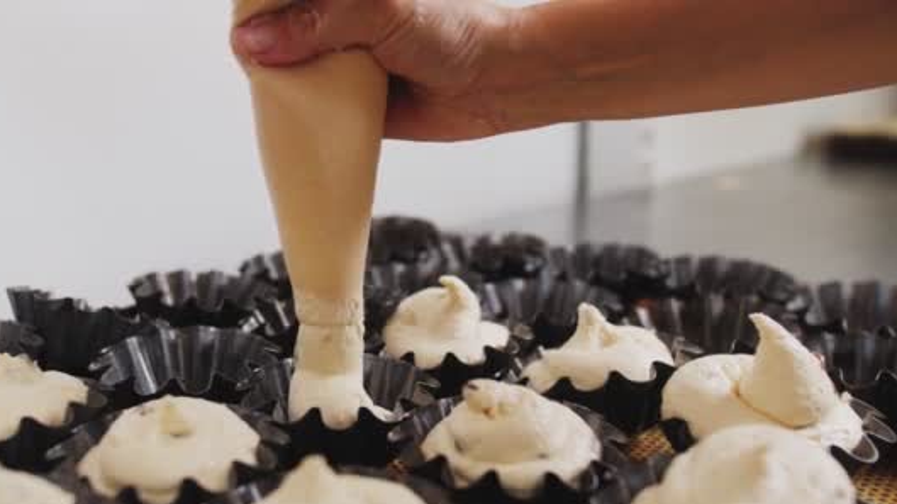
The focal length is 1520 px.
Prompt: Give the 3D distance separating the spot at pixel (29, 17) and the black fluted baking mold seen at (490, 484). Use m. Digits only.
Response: 0.379

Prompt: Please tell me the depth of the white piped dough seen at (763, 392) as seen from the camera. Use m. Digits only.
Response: 0.567

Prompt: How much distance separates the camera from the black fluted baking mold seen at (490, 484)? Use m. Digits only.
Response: 0.524

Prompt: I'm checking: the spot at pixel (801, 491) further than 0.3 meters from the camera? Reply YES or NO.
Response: YES

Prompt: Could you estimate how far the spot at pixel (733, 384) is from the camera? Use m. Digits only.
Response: 0.585

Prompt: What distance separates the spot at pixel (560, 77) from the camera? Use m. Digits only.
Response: 0.629

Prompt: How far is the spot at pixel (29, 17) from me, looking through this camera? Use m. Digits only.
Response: 0.760

